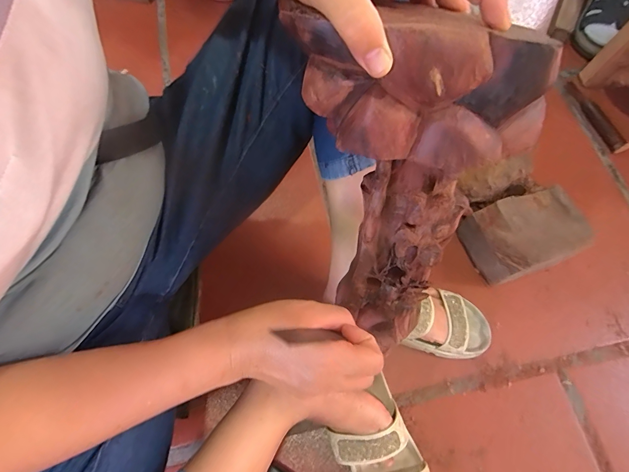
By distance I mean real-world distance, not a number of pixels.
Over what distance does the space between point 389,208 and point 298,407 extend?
0.233 meters

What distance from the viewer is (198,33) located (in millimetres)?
834

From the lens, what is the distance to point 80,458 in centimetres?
28.4

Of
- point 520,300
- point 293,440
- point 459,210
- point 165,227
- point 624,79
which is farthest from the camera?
point 624,79

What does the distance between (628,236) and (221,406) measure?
0.688 m

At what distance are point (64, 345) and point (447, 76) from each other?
332 millimetres

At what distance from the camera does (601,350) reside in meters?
0.509

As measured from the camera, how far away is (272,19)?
29.9cm

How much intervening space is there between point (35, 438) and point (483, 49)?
352 millimetres

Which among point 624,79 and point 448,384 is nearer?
point 448,384

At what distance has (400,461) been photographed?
43.2 cm

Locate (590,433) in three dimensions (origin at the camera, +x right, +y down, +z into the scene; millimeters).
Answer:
(371, 265, 470)

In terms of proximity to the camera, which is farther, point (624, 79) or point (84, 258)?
point (624, 79)

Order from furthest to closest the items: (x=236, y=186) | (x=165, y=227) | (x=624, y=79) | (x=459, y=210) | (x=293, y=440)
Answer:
(x=624, y=79), (x=293, y=440), (x=236, y=186), (x=165, y=227), (x=459, y=210)

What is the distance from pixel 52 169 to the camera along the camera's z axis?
0.663 feet

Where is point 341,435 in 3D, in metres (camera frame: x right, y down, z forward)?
(0.033, 0.240, 0.420)

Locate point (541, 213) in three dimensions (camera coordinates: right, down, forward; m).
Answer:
(0.316, -0.031, 0.487)

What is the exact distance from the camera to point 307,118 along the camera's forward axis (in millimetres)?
365

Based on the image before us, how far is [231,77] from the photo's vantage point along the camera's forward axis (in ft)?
1.038

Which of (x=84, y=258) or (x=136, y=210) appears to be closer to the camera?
(x=84, y=258)

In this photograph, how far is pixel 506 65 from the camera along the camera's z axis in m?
0.207

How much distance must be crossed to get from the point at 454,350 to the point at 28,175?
0.492m

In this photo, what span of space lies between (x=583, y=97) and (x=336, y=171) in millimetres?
632
